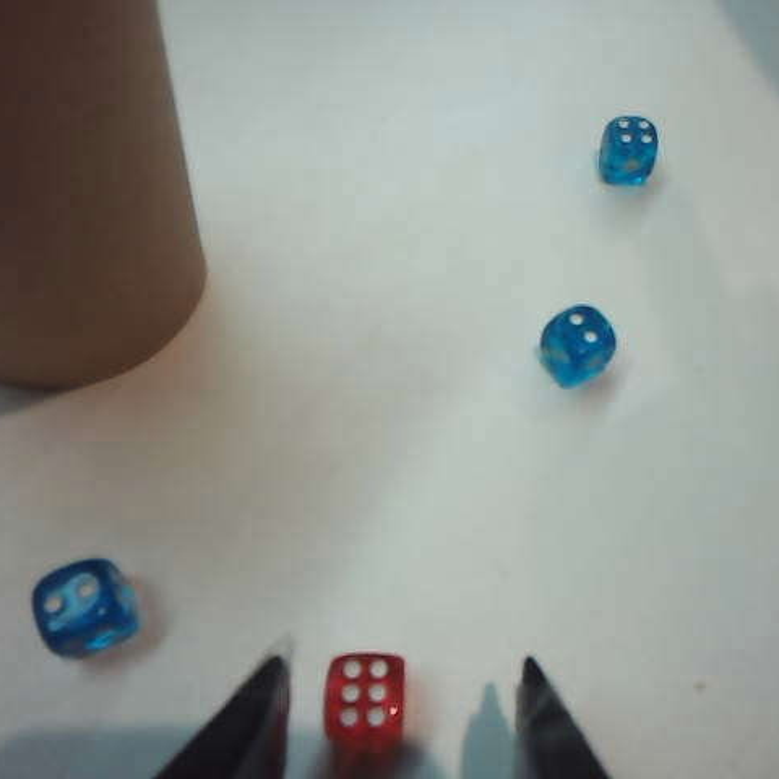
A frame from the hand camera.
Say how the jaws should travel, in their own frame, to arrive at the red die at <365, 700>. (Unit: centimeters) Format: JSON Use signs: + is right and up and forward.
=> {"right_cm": -0.7, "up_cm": -1.3, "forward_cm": 0.8}
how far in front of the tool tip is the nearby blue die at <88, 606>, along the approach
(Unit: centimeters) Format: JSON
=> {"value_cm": 1.8}
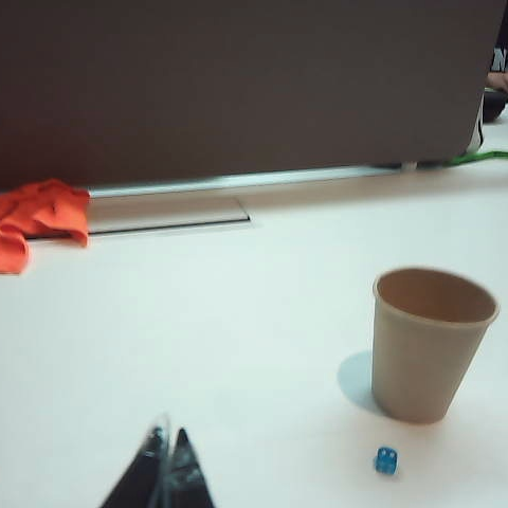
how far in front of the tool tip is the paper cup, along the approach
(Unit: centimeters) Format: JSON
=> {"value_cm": 17.0}
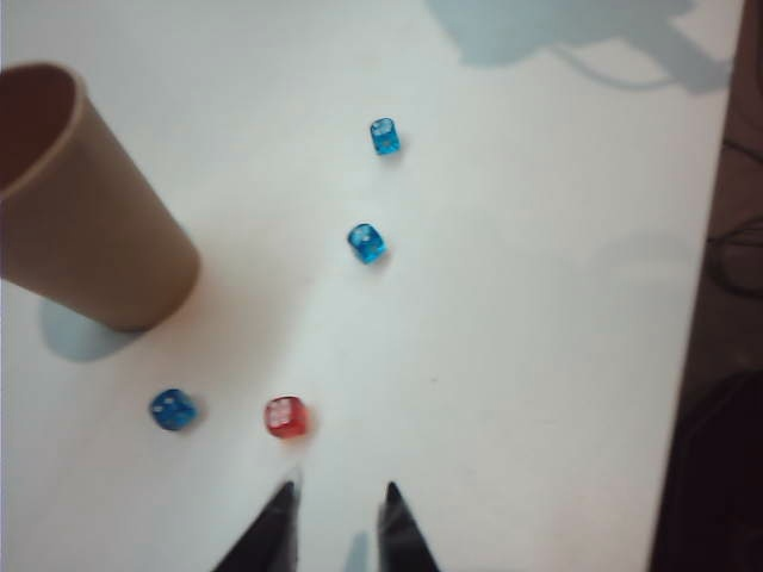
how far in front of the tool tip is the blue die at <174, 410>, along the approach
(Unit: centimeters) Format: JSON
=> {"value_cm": 9.0}
